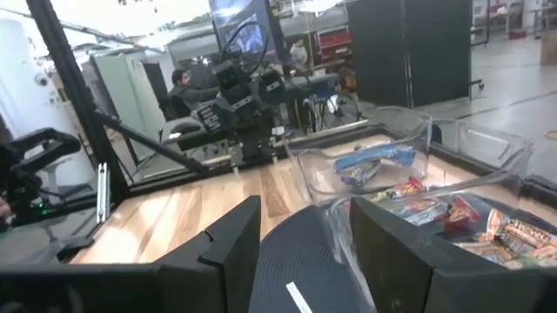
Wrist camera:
**Along the viewing direction, how far away is the spot at pixel (13, 166)?
[A] 153.1 centimetres
[B] 70.5 centimetres**
[B]

**Along the viewing direction, how far away is the spot at pixel (115, 79)?
[A] 258.1 centimetres
[B] 415.6 centimetres
[C] 1076.9 centimetres
[D] 669.0 centimetres**
[B]

**Along the viewing direction, how far away is the spot at pixel (17, 175)?
[A] 123.2 centimetres
[B] 71.2 centimetres
[C] 213.5 centimetres**
[B]

**Along the viewing direction, how far away is the spot at pixel (421, 272)?
[A] 6.2 centimetres
[B] 9.5 centimetres
[C] 14.4 centimetres**
[A]

**Along the viewing direction, how far away is the spot at pixel (484, 249)?
[A] 54.9 centimetres
[B] 27.2 centimetres**
[B]

**Along the viewing direction, how far away is the spot at pixel (515, 54)?
[A] 769.8 centimetres
[B] 428.5 centimetres**
[B]

**How far away does the spot at pixel (83, 46) sit from the point where this was shot?
[A] 261.6 centimetres
[B] 398.4 centimetres**
[B]

**Please give distance of the spot at pixel (17, 175) from the spot at pixel (83, 46).
[A] 1470.8 centimetres
[B] 423.7 centimetres
[C] 227.4 centimetres
[D] 789.5 centimetres**
[B]

